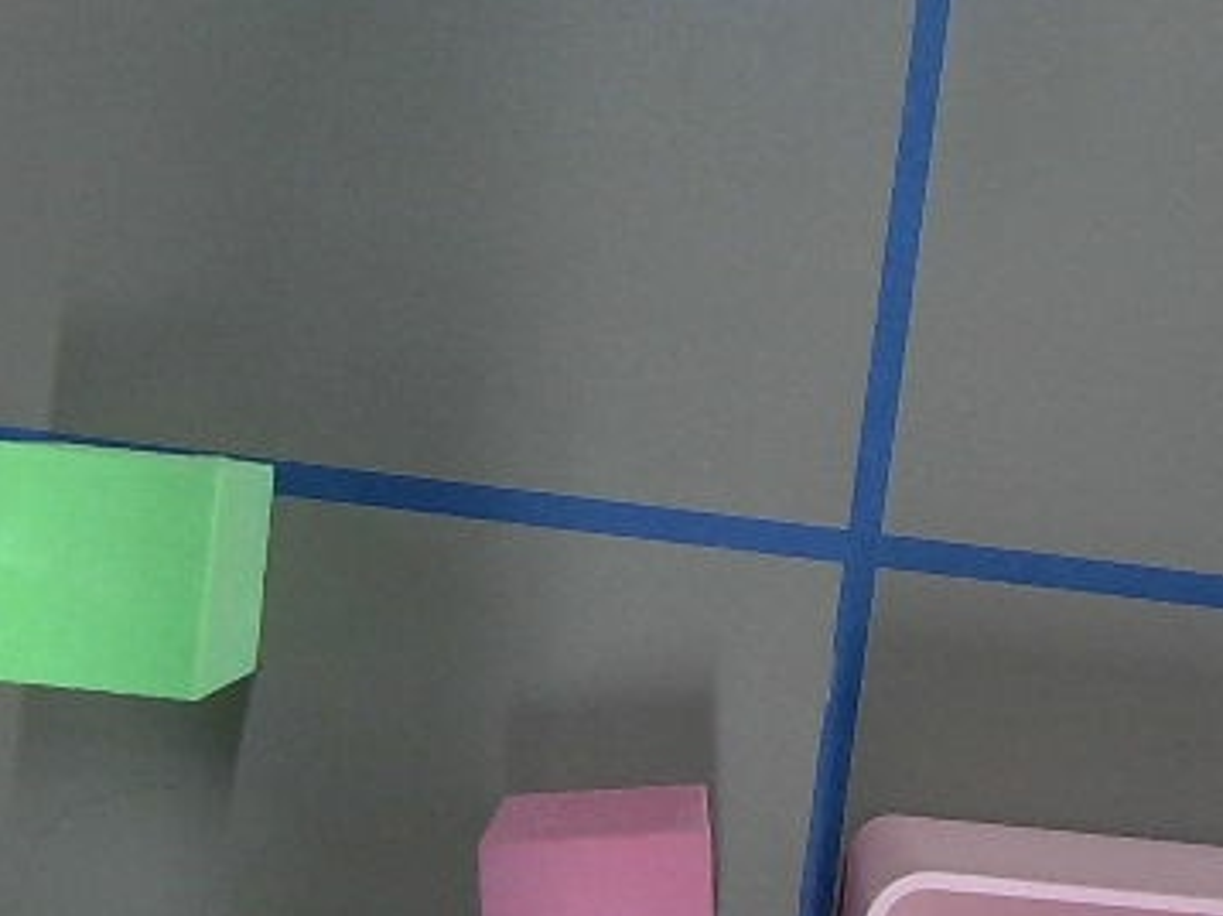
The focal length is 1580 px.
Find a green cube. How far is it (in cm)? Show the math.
Location: (117, 562)
Opposite edges: (104, 688), (128, 453)
Apparent size = √((128 − 104)² + (688 − 453)²) = 236 px
True size ≈ 6.0 cm
Depth = focal length × true size / apparent size = 1580 × 6.0 / 236 = 40.2 cm
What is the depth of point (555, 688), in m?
0.465
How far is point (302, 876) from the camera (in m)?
0.461
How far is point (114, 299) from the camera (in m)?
0.457
